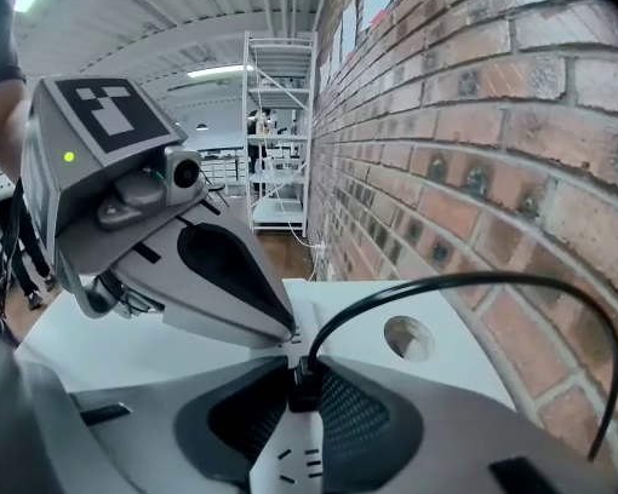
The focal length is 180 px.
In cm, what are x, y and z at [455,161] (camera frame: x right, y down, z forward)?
(20.0, -12.1, 20.5)

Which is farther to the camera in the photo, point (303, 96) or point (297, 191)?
point (297, 191)

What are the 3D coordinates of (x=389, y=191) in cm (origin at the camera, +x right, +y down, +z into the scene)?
(17.8, -12.4, 38.5)

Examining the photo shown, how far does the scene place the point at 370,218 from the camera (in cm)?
48.2

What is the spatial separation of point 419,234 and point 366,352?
22.7 centimetres

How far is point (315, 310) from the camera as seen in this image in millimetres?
192

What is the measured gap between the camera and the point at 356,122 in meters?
0.554

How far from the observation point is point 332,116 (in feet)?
2.879

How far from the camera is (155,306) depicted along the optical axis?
7.6 cm

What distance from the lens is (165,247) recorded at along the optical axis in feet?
0.258

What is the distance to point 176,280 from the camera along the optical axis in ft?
0.240

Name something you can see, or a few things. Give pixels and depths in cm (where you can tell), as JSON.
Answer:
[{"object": "black cable", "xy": [461, 282]}, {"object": "black plug", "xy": [303, 389], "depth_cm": 9.2}]

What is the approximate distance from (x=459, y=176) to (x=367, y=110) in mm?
406

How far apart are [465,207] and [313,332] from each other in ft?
0.782

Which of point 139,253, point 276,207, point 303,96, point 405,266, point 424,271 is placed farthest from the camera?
point 276,207

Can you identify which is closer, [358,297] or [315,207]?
[358,297]

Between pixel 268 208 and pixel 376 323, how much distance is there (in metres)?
2.229

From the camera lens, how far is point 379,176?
428 millimetres
